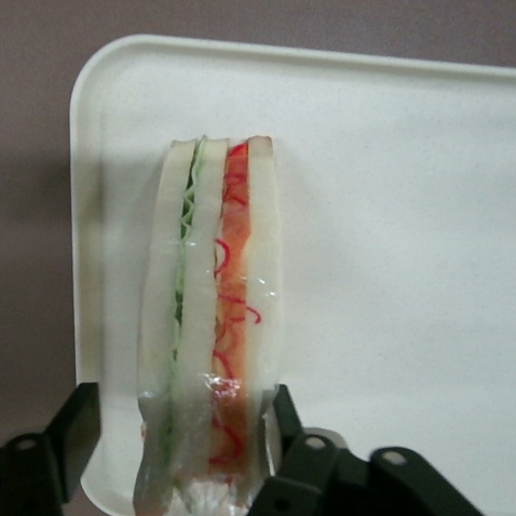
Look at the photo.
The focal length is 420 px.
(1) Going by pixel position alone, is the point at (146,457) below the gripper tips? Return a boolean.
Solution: True.
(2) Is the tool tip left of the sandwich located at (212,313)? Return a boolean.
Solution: True
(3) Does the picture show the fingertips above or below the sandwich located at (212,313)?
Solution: Below.
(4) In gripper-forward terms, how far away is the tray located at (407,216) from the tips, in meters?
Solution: ~0.053m.
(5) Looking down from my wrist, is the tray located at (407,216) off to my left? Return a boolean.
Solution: False
